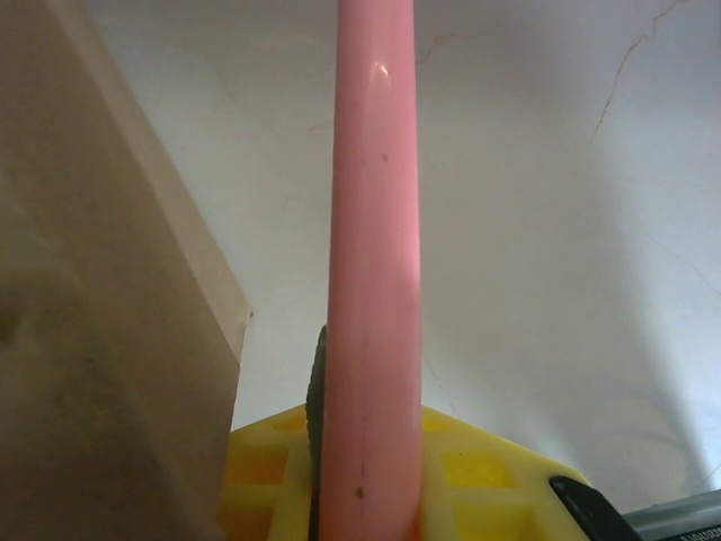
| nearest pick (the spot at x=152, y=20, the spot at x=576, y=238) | spot at x=152, y=20 |
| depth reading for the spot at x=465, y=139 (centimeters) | 22.5 |
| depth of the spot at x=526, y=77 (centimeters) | 23.4 |
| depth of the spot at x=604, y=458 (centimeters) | 25.0 |
